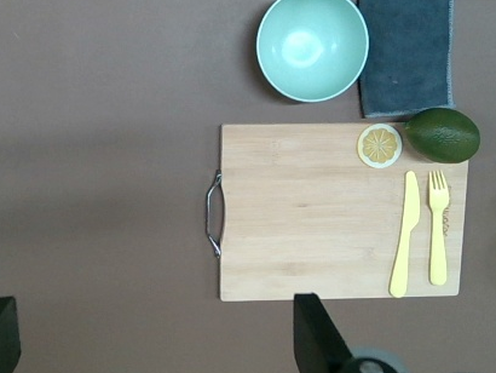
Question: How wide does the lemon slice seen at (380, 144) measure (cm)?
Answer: 5.7

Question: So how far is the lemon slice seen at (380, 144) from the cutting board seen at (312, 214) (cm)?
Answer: 12.6

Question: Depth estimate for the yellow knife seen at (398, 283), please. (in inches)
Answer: 24.8

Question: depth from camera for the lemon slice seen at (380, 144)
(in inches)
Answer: 23.8

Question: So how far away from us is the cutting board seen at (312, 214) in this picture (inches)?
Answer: 24.2

